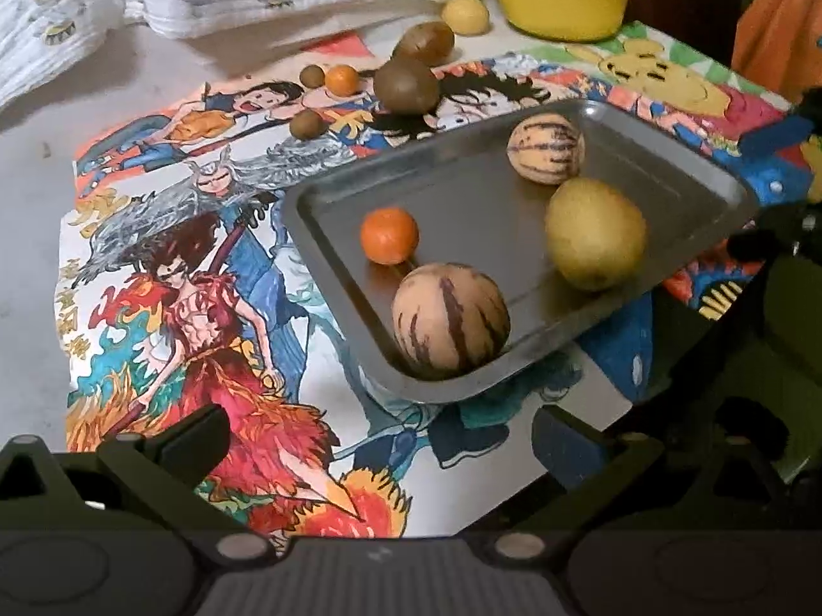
**Question:** The small orange fruit near (x=388, y=235) won't move. To reach it, does the small round brown fruit near (x=406, y=88) go up or down in the image?
**Answer:** down

**Question:** Keeping the yellow bowl near (x=552, y=7) where it is, which way must the cartoon-printed cloth near (x=190, y=301) be moved to reach it, right or left?
**Answer:** right

**Question:** Looking at this image, is the small orange fruit near (x=388, y=235) narrow enough for a gripper whose fingers open to 0.05m? (Y/N)
**Answer:** Y

